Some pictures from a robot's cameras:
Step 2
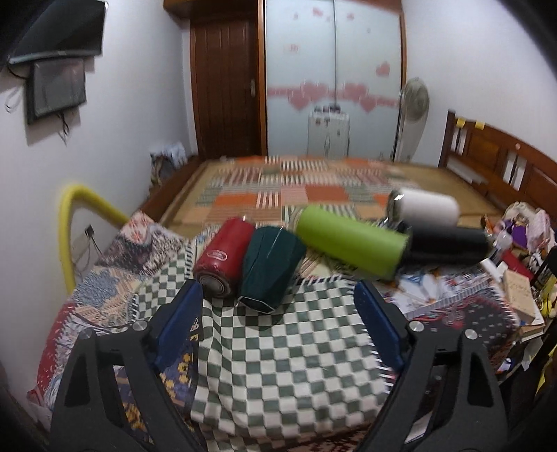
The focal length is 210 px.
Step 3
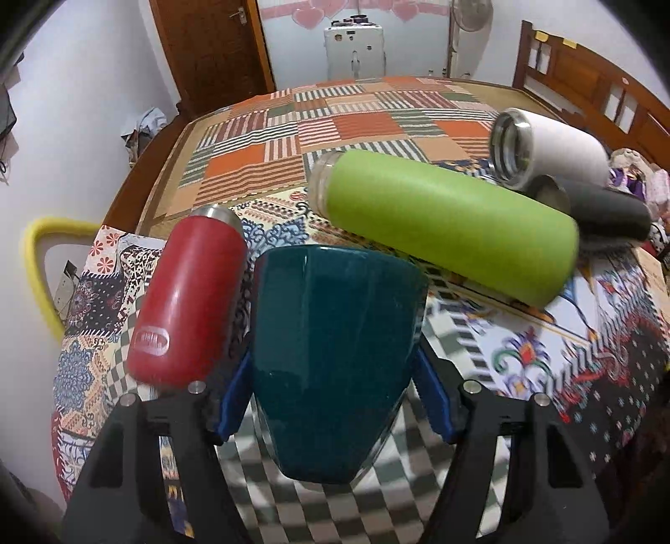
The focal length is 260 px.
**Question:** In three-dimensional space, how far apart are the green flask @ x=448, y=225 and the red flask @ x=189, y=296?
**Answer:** ~143 millimeters

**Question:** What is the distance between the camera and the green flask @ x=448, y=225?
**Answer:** ~129 millimeters

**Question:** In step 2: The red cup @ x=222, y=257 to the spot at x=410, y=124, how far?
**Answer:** ~2374 millimeters

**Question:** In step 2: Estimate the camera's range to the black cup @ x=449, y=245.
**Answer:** ~246 millimeters

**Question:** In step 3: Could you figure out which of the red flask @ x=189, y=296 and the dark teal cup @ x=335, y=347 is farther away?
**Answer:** The red flask

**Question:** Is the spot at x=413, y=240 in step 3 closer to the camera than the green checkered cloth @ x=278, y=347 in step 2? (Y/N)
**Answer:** Y

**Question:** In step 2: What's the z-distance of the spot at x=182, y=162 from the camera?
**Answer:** ~1731 millimeters

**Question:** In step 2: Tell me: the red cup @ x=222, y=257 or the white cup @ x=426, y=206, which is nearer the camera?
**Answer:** The red cup

